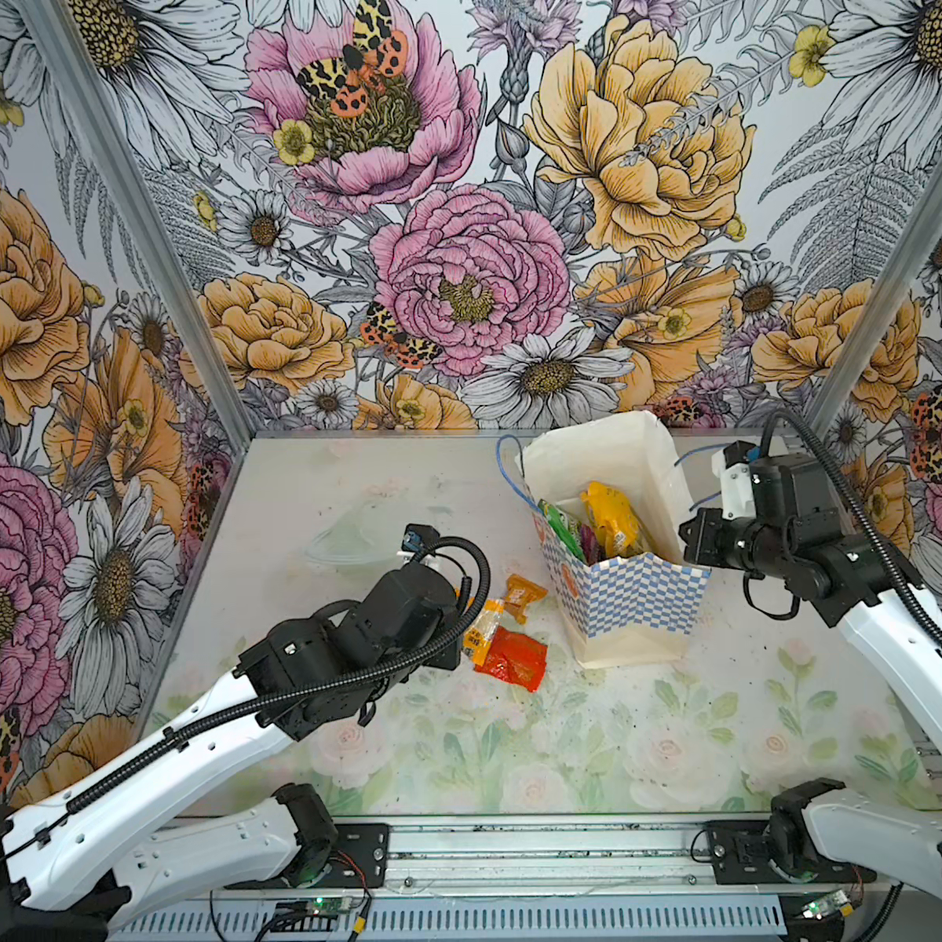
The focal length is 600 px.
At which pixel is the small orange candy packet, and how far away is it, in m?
(521, 592), 0.975 m
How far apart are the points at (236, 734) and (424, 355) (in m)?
0.814
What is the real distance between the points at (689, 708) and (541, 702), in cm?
21.9
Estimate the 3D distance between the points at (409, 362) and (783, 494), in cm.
76.3
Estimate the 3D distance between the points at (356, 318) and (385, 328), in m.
0.051
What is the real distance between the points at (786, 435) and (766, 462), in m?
0.763
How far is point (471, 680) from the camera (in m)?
0.901
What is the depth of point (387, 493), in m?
1.129
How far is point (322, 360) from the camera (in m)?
1.128
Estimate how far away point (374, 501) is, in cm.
111.0
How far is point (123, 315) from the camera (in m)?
0.875
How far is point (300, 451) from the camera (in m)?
1.208
